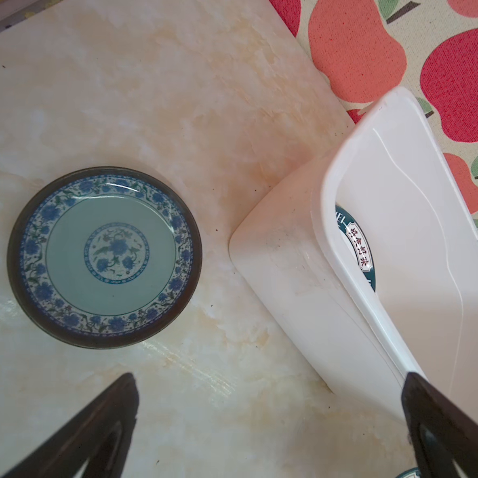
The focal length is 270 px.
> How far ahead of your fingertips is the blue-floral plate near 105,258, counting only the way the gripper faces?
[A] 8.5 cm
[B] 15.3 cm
B
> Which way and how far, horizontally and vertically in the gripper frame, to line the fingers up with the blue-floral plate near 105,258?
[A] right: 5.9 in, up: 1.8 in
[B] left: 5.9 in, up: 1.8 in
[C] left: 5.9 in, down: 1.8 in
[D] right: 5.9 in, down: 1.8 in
C
